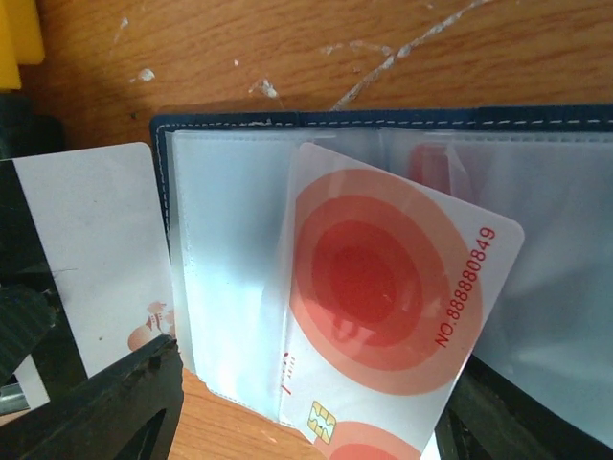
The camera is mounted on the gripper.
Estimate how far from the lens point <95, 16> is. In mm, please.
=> Maybe 129 millimetres.
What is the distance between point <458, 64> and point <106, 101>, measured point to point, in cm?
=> Roughly 12.2 centimetres in a straight line.
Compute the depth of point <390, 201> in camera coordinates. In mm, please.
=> The camera is 81 millimetres from point <390, 201>.
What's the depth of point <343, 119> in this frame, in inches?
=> Maybe 3.8 inches.
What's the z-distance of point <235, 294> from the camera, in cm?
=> Depth: 11.7 centimetres.
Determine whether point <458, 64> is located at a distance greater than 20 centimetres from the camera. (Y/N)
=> N
